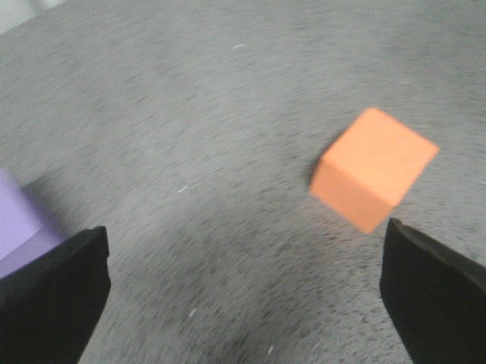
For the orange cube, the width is 59 mm.
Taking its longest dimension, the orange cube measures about 84 mm.
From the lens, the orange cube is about 263 mm away.
